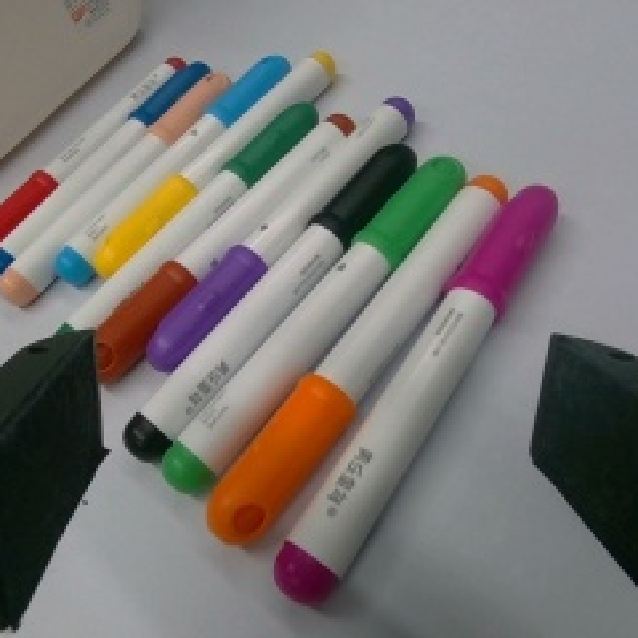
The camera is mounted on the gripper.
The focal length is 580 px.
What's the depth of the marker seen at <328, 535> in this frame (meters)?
Maybe 0.132 meters.
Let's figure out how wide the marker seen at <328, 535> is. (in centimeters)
My estimate is 1.5 centimeters.
